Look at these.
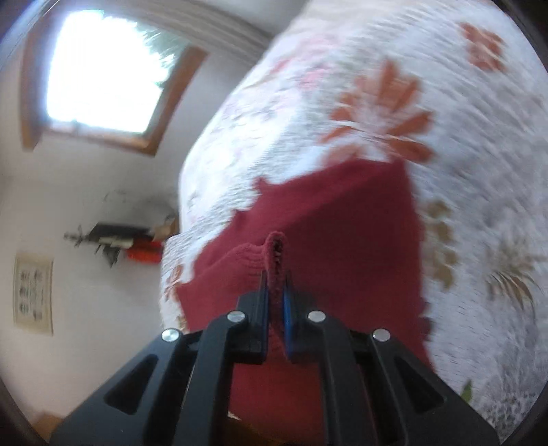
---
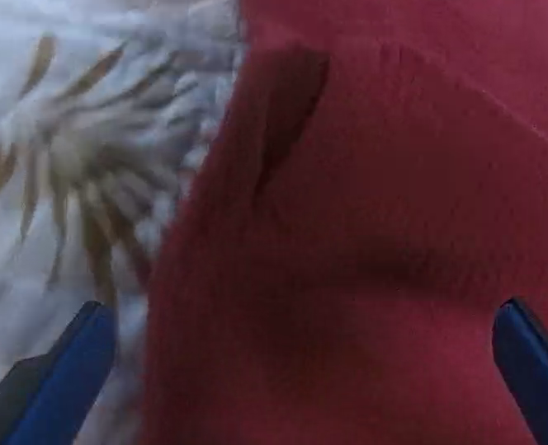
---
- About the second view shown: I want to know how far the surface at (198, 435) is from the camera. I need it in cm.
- 14.8 cm
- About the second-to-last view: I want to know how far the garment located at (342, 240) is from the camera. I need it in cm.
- 17.9 cm
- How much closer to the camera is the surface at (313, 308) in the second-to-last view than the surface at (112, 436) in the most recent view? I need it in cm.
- 6.4 cm
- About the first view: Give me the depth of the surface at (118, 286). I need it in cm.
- 188.5 cm
